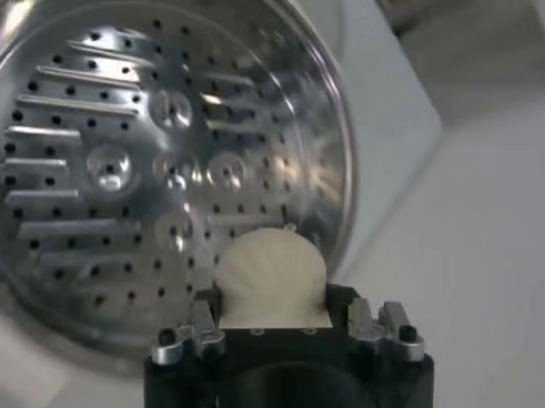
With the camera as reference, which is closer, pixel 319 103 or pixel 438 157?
pixel 319 103

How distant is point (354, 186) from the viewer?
1.100 ft

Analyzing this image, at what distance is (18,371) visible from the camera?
0.216 metres

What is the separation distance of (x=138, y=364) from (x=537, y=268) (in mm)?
438

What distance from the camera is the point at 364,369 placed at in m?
0.144

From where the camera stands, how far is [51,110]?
0.885 ft

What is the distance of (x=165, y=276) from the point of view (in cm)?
31.5

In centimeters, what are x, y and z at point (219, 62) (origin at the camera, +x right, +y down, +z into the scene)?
(-5.0, -13.2, 34.4)

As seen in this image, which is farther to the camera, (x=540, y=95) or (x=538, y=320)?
(x=540, y=95)

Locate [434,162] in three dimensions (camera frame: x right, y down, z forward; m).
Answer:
(0.312, -0.080, 0.720)

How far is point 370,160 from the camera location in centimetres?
64.7

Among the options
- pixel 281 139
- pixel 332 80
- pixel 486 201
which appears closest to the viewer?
pixel 332 80

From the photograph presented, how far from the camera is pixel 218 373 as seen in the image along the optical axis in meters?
0.138

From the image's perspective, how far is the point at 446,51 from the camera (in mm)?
1118

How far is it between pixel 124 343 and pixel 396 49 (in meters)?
0.678

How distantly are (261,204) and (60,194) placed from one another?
6.93 inches

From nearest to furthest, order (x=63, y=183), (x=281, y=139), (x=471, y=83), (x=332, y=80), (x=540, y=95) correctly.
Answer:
(x=63, y=183)
(x=332, y=80)
(x=281, y=139)
(x=540, y=95)
(x=471, y=83)

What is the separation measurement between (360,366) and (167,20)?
1.027 feet

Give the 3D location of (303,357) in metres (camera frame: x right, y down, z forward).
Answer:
(0.012, 0.060, 0.142)

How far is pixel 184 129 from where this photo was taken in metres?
0.326

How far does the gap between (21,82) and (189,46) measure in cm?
13.9

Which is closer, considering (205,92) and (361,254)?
(205,92)

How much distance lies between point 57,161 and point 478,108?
2.649 feet
